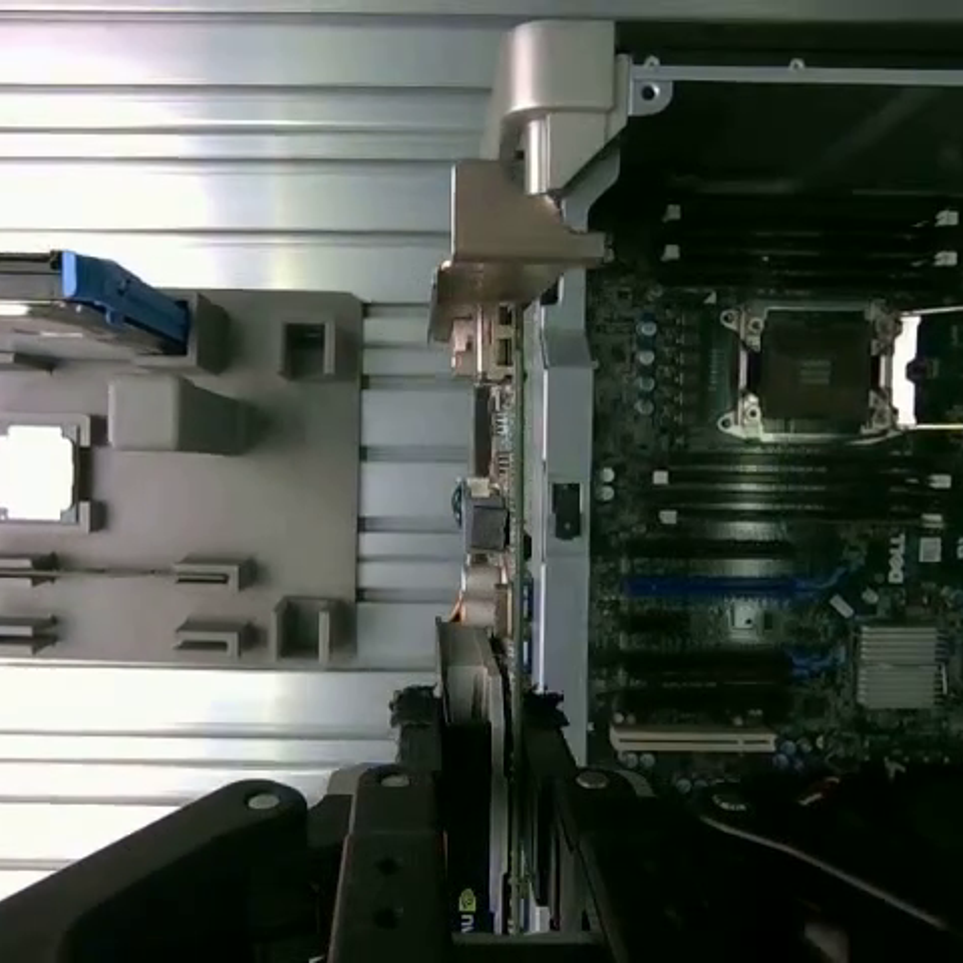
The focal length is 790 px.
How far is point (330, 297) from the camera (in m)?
0.44
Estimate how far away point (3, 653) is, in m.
0.42
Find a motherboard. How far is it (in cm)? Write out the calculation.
Position in the image: (833, 450)
Opposite edges: (832, 199), (832, 771)
Span in the image = 771 - 199 = 572 px
Actual span ≈ 31.0 cm
Depth = focal length * actual span / span in the image = 790 * 31.0 / 572 = 42.8 cm
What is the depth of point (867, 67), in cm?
26.9
